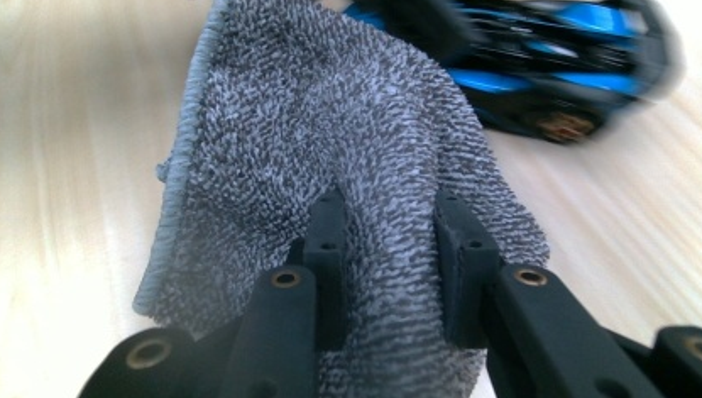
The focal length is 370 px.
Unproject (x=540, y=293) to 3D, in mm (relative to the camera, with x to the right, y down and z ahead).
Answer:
(33, 17, 64)

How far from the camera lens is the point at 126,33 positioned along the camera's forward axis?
0.722ft

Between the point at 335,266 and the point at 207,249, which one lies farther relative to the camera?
the point at 207,249

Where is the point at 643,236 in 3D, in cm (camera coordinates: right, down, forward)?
(11.6, 1.5, 14.4)

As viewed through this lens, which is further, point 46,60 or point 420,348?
point 46,60

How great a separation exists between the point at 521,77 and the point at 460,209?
3.60 inches

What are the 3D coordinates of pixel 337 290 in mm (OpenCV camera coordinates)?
(-3, 18, 72)

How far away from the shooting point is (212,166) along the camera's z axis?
96mm

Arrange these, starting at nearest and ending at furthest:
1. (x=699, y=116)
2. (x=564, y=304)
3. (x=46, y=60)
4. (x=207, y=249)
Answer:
1. (x=564, y=304)
2. (x=207, y=249)
3. (x=699, y=116)
4. (x=46, y=60)

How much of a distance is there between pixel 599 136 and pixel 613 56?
3.5 centimetres

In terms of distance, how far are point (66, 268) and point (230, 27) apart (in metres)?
0.13

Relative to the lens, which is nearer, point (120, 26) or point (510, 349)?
point (510, 349)

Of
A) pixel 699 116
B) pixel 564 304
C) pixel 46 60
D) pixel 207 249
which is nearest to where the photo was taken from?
pixel 564 304

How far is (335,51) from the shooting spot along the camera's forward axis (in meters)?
0.11

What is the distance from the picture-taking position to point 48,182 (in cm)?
17.4

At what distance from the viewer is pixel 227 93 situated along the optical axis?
100mm

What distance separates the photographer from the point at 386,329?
77 millimetres

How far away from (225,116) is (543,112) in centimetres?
12.6

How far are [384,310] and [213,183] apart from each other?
0.05 metres

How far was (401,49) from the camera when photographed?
0.375ft

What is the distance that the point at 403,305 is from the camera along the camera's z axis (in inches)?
3.09

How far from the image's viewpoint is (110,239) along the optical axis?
0.518 feet

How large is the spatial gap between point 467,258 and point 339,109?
5.6cm
